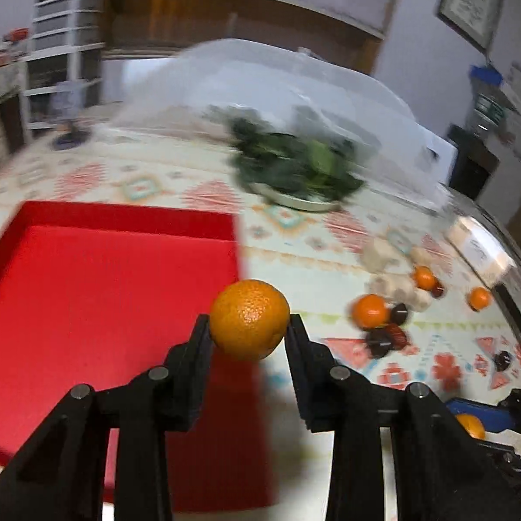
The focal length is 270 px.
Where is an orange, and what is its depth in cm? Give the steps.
Position in the image: (250, 320)
Edges: (226, 353), (271, 285)
Size in pixels = sqrt((271 - 226)**2 + (353 - 285)**2) = 82 px
True size ~ 3.6 cm
Depth = focal length * true size / size in pixels = 270 * 3.6 / 82 = 11.9 cm
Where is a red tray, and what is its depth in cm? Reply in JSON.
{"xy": [100, 301], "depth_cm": 19.0}
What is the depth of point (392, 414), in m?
0.07
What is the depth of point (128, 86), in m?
0.72
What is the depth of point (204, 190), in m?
0.33
